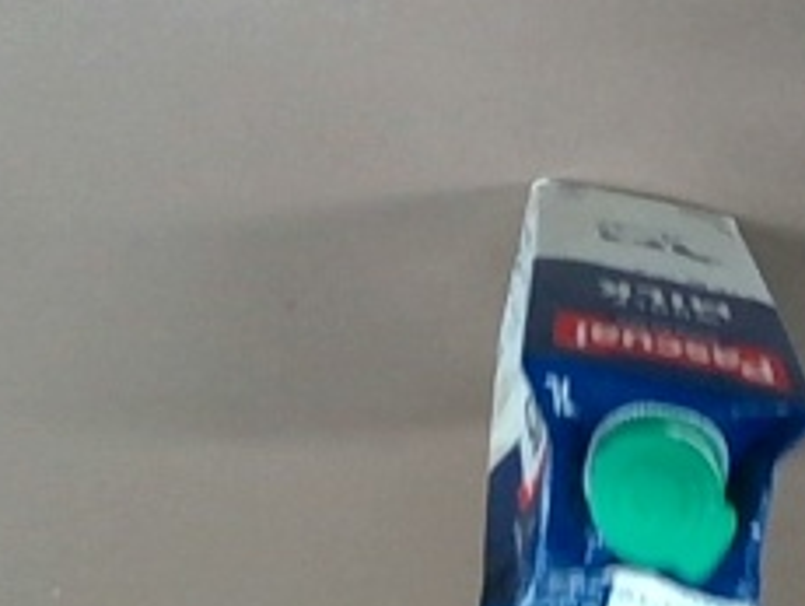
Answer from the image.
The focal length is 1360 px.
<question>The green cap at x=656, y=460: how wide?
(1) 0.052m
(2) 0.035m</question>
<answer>(2) 0.035m</answer>
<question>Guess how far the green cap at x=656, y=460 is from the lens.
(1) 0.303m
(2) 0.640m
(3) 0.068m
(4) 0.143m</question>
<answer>(1) 0.303m</answer>
